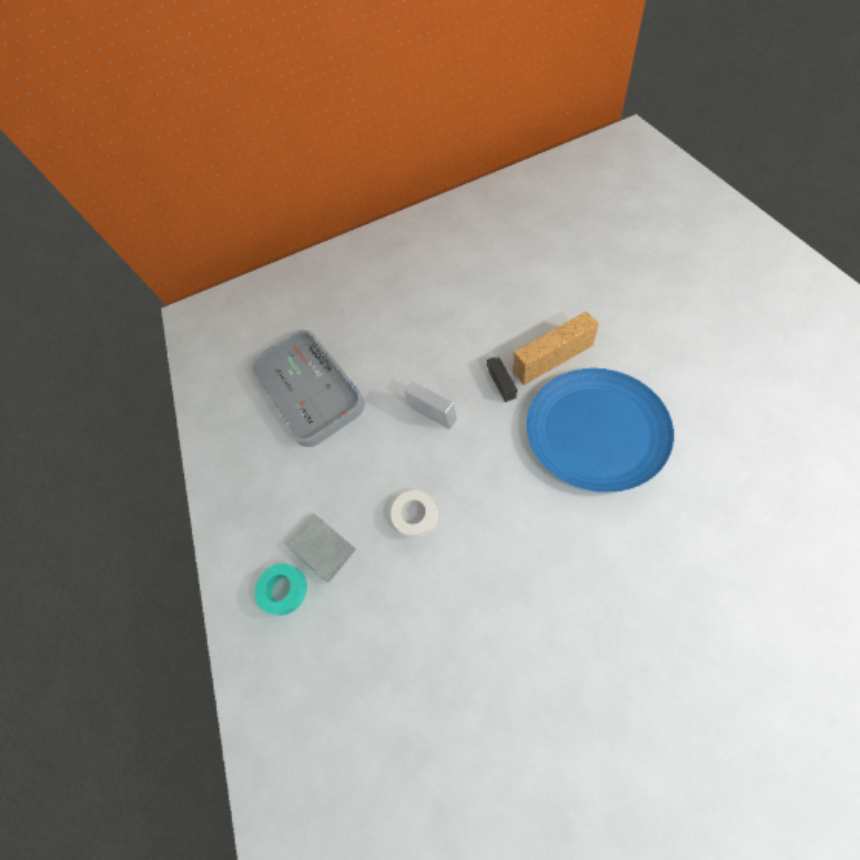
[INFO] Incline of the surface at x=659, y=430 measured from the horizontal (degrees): 26 deg
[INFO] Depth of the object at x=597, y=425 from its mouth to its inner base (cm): 1.4 cm
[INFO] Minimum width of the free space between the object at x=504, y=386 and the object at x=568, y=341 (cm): 1.4 cm
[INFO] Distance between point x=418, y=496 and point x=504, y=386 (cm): 19.6 cm
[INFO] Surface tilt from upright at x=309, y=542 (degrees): 90 deg
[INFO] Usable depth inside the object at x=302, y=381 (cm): 1.5 cm
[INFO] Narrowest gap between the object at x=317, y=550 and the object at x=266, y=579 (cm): 1.2 cm
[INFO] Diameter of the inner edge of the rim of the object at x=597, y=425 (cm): 18.2 cm
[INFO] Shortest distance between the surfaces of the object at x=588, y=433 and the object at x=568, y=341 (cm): 2.3 cm
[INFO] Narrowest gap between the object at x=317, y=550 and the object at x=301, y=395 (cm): 10.7 cm
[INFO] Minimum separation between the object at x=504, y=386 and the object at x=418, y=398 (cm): 7.3 cm
